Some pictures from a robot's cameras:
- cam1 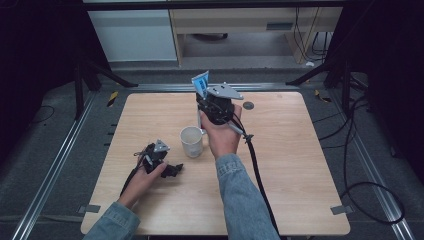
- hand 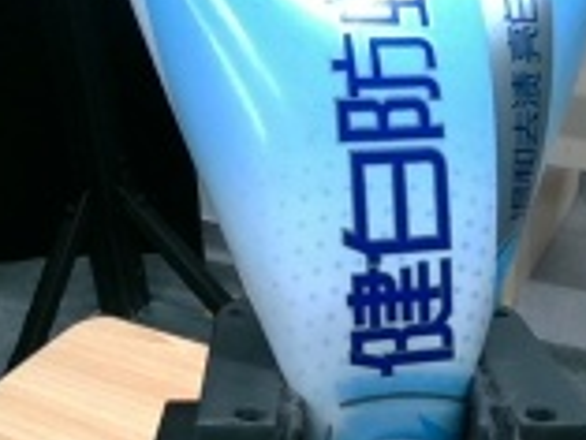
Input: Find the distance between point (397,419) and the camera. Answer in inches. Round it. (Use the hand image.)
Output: 3
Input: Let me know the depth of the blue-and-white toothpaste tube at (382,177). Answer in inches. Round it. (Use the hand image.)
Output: 3
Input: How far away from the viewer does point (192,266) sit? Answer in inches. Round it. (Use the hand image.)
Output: 62
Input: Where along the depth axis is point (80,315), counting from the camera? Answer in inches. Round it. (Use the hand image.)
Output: 70
